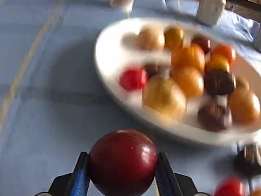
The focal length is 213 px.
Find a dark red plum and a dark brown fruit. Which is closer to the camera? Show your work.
Dark red plum: at (124, 165), depth ≈ 10.4 cm
Dark brown fruit: at (252, 159), depth ≈ 18.6 cm
Depths: 10.4 < 18.6
Closer to the camera: dark red plum
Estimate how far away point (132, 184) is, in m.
0.10
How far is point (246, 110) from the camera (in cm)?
21.8
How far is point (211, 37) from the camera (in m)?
0.35
